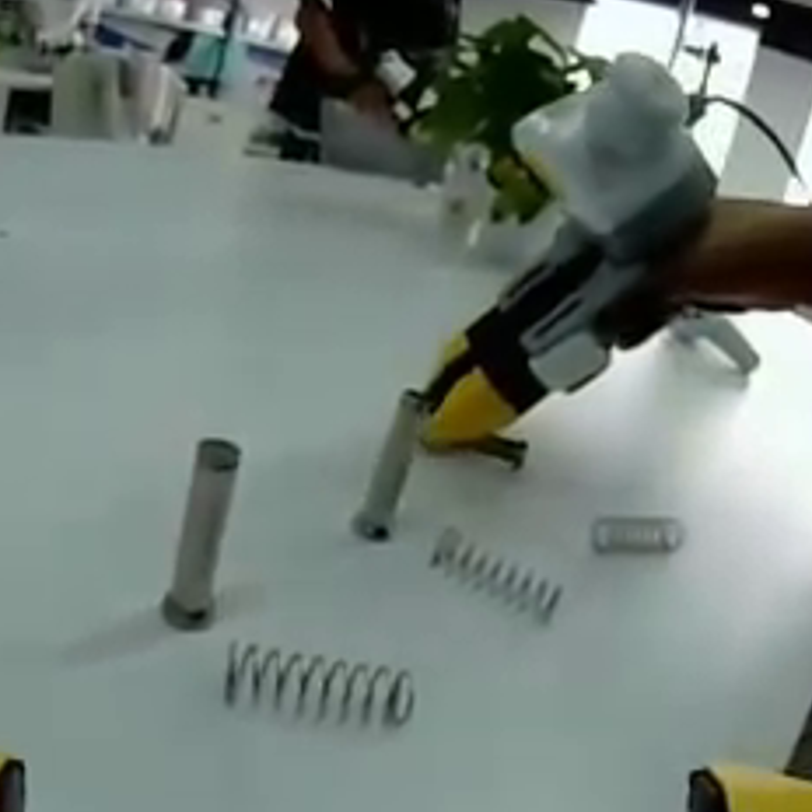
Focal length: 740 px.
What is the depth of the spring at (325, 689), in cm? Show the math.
Real size ≈ 5.6 cm
Edges: (225, 671), (415, 705)
Size in pixels = √((415 − 225)² + (705 − 671)²) = 193 px
Depth = focal length × real size / size in pixels = 740 × 5.6 / 193 = 21.5 cm
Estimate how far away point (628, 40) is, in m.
5.007
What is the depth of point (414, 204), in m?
1.237
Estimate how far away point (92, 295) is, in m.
0.444
